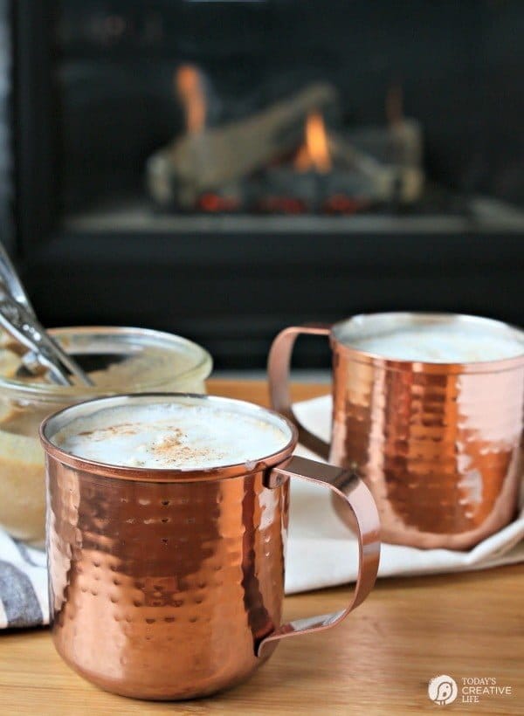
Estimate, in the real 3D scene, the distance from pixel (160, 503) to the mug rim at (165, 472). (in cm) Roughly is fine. 1 cm
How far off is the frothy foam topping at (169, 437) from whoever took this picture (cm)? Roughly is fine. 59 cm
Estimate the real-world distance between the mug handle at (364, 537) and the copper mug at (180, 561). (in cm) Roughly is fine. 6 cm
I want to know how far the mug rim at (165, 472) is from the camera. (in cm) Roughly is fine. 54 cm
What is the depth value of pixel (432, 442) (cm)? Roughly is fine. 67 cm
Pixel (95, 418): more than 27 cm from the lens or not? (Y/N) Y
